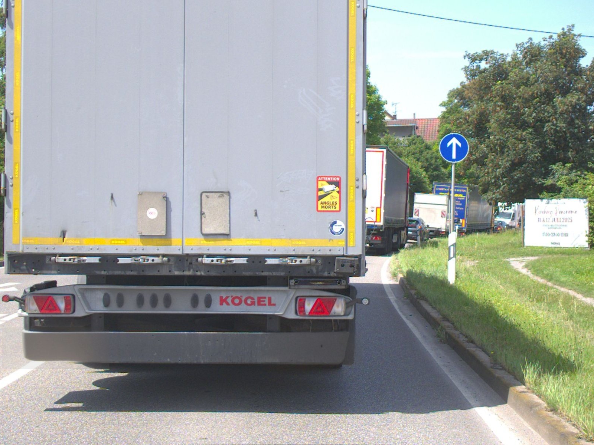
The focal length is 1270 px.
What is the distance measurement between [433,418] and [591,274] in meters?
23.4

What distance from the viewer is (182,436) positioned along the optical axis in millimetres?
8325

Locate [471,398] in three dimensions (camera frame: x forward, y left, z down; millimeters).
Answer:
(10072, -1379, 1378)

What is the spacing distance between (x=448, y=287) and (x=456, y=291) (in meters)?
0.68

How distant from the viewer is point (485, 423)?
892cm

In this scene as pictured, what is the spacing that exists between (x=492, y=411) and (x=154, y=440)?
105 inches

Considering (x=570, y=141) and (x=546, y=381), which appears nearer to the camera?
(x=546, y=381)

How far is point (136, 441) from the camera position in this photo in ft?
27.1

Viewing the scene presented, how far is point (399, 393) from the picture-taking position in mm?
10414

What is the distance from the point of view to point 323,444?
816cm

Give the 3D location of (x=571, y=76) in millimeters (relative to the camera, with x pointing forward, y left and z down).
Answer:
(50484, -10856, -5752)

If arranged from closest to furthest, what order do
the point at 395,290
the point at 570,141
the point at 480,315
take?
the point at 480,315 → the point at 395,290 → the point at 570,141

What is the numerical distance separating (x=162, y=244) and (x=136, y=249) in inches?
7.4

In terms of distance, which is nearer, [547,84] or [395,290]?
[395,290]

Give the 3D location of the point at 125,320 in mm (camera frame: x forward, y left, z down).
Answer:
(9438, 1273, 721)

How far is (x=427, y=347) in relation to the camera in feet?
45.5

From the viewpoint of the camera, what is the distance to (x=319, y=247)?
8787 mm

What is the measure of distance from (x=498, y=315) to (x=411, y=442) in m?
7.36

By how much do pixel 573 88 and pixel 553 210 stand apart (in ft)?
19.3

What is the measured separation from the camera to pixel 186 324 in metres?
10.0

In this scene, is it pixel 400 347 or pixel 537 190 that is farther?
pixel 537 190

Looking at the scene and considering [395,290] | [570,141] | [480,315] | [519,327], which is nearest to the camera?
[519,327]

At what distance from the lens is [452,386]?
10805mm
